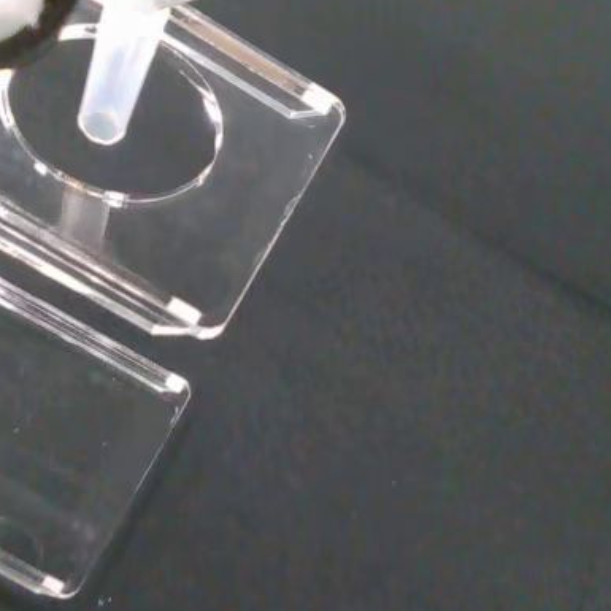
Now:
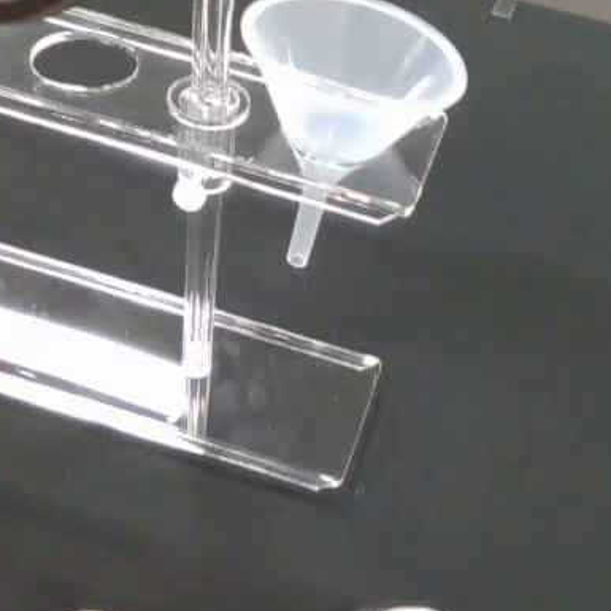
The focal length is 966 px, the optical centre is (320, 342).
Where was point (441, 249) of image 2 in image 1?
[324, 213]
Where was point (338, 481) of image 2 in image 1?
[72, 590]
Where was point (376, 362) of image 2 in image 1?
[184, 386]
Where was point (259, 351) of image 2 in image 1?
[7, 337]
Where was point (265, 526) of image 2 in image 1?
out of view
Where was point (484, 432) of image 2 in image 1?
[313, 522]
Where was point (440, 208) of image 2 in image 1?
[337, 146]
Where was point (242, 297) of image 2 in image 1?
hidden
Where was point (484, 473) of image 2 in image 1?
[297, 592]
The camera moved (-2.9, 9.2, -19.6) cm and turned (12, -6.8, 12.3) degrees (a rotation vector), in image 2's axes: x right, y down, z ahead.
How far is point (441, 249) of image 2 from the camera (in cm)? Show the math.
In image 1: (324, 213)
Lens distortion: small
Corrected for the turn = (324, 213) rotated by (-12, 6.8, -12.3) degrees = (432, 404)
Disparity in y = 404 − 249 = 155 px
Pixels from centre = 404 − 342 = 62 px
Depth = (focal length × move down − pixels from centre × move ahead) / disparity = (966 × 9.2 − 62 × (-19.6)) / 155 = (8887.2 − (-1215.2)) / 155 = 10102.4 / 155 = 65.2 cm
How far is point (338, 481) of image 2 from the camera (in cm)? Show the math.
In image 1: (72, 590)
Lens distortion: small
Corrected for the turn = (72, 590) rotated by (-12, 6.8, -12.3) degrees = (259, 852)
Disparity in y = 852 − 481 = 371 px
Pixels from centre = 852 − 342 = 510 px
Depth = (focal length × move down − pixels from centre × move ahead) / disparity = (966 × 9.2 − 510 × (-19.6)) / 371 = (8887.2 − (-9996)) / 371 = 18883.2 / 371 = 50.9 cm
